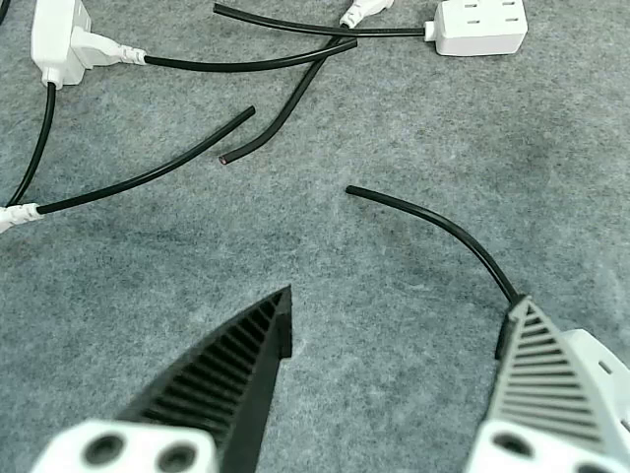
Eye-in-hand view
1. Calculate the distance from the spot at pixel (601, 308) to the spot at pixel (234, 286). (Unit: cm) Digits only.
18.4
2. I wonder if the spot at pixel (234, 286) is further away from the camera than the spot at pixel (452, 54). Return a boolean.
False
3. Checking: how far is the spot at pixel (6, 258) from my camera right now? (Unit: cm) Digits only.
23.2
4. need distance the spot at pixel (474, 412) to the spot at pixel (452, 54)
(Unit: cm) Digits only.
20.1
